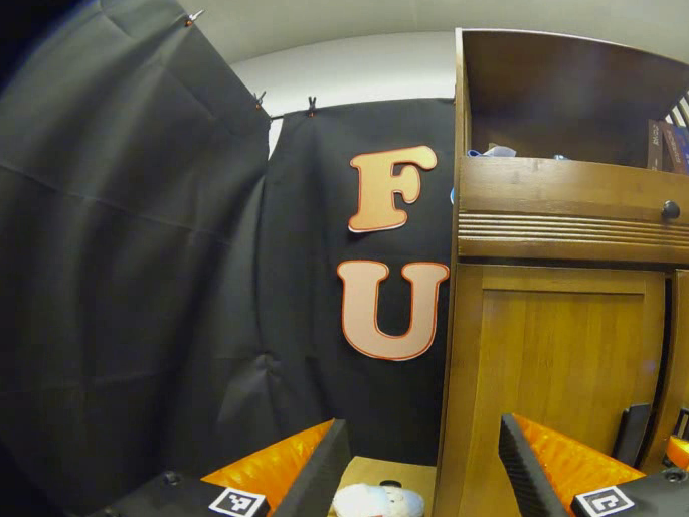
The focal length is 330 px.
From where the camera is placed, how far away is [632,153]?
537 mm

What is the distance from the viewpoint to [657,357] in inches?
9.24

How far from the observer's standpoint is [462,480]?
30.4 centimetres

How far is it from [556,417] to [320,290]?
2.636 feet

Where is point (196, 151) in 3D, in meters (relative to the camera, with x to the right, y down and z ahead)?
(-0.440, -0.344, 0.812)

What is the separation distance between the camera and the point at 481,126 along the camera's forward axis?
31.32 inches

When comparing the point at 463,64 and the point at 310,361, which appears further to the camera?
the point at 310,361

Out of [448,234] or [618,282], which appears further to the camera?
[448,234]

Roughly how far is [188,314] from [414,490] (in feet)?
2.582

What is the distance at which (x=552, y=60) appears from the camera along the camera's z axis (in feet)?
1.612

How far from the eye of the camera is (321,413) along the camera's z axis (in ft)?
3.126

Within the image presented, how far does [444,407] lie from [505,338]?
12.3 centimetres

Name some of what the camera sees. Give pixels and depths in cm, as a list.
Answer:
- small white plush toy (377, 506): 43.5 cm
- wooden shoe cabinet (619, 241): 27.1 cm
- round knob (670, 209): 23.4 cm

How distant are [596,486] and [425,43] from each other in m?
1.992

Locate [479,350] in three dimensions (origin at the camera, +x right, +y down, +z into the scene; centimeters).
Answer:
(15.1, 12.1, 33.1)

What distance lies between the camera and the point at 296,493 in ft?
0.254

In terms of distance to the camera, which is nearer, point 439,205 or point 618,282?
point 618,282

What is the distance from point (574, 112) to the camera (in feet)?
2.085
